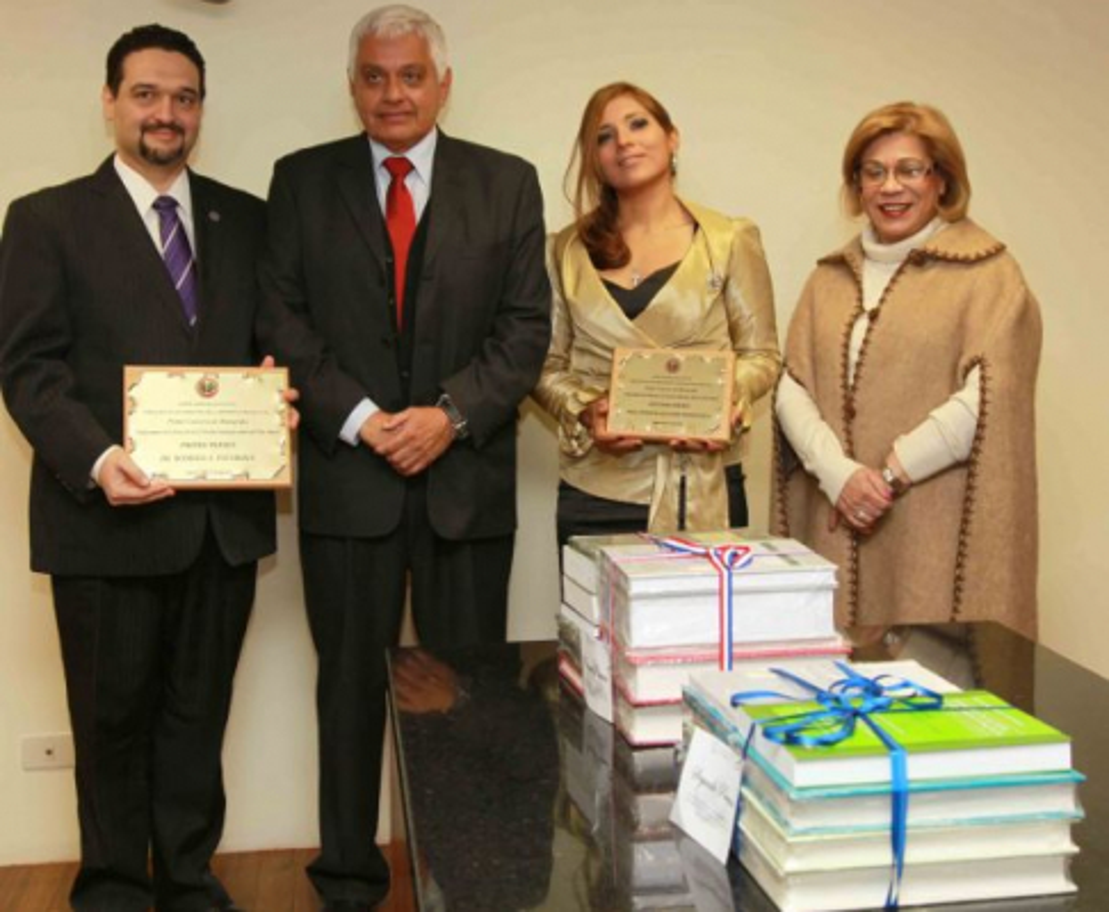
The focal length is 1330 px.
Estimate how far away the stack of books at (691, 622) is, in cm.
156.5
